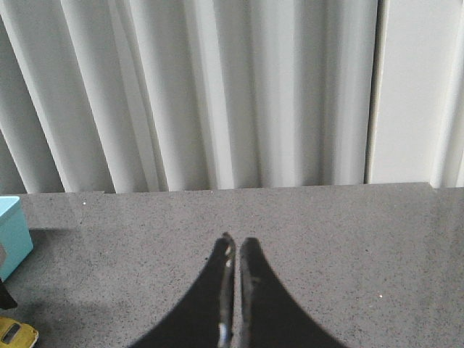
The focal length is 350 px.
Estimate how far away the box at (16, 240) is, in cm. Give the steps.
Actual size ≈ 11.7 cm
Edge pixels: (16, 196), (16, 267)
Size in the image = 267 - 196 = 71 px
Distance = focal length · actual size / size in the image = 350 · 11.7 / 71 = 57.7 cm
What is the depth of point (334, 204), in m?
0.667
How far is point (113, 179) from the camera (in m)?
0.793
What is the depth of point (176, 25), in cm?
63.5
